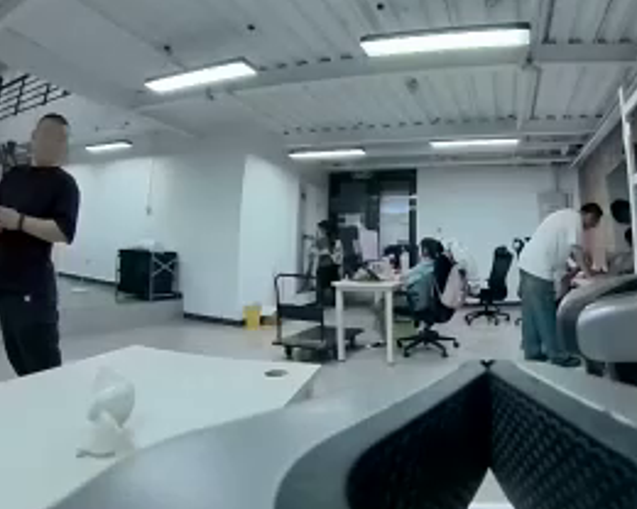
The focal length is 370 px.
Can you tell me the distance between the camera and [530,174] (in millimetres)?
4216

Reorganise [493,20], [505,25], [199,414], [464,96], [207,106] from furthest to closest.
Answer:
[207,106], [464,96], [493,20], [505,25], [199,414]

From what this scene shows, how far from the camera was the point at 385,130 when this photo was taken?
16.404ft

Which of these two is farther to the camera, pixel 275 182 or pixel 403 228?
pixel 275 182

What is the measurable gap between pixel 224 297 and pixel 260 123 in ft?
8.21

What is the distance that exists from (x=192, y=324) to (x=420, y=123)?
422.3cm

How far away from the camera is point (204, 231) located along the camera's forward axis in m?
5.79

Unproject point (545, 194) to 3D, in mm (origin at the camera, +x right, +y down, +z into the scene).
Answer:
(2877, -736, 4145)

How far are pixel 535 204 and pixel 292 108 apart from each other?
3471 millimetres

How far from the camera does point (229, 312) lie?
565.0 centimetres

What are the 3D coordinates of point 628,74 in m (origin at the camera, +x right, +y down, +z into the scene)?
(2.998, -1.831, 2.526)

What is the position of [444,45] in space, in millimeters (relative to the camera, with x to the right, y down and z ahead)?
(772, -1455, 2217)

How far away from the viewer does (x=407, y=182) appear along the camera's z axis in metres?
4.93

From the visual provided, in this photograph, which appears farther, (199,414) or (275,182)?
(275,182)

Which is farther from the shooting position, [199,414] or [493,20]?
[493,20]

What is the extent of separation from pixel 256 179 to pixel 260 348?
250.2cm

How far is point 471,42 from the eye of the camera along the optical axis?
6.997 ft

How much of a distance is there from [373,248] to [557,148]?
9.083ft

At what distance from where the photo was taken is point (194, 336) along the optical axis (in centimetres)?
490.9

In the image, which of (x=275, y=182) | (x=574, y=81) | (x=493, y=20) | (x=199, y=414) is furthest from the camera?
(x=275, y=182)

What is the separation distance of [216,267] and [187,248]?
59.1 cm

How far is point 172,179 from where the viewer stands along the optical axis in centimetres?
600.5

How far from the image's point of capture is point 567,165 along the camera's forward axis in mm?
3998
